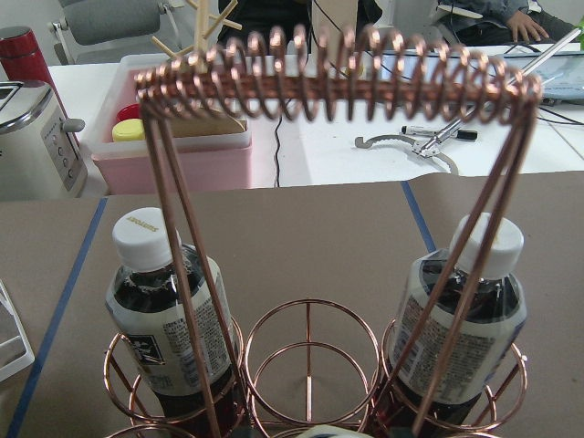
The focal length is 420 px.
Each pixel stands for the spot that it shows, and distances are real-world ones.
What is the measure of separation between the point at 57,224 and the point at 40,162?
0.125 meters

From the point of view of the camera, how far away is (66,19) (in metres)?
1.891

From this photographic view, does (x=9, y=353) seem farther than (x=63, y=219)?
No

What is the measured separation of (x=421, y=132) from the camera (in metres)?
0.839

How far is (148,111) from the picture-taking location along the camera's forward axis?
0.106 meters

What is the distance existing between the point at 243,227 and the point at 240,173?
175mm

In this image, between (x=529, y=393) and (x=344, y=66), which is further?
(x=529, y=393)

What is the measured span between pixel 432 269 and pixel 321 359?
0.639 ft

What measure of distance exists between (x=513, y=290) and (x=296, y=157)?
614mm

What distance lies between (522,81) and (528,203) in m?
0.511

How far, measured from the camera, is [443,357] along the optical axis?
0.526ft

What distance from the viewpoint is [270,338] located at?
40.5cm

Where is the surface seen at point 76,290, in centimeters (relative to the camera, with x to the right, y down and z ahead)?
(-22.9, 7.3, 45.0)

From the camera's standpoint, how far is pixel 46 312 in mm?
431

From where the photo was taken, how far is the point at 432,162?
776 millimetres

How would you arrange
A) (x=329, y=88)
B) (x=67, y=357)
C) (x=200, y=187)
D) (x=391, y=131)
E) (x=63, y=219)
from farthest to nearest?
(x=391, y=131)
(x=200, y=187)
(x=63, y=219)
(x=67, y=357)
(x=329, y=88)

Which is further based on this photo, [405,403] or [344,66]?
[405,403]

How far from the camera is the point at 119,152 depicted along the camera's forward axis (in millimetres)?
615

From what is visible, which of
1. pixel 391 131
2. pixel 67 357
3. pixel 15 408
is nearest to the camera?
pixel 15 408

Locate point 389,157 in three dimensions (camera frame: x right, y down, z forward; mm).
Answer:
(181, -120, 794)

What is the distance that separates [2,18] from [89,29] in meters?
0.501

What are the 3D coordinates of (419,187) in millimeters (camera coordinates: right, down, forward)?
(168, -45, 564)

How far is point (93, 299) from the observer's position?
0.442m
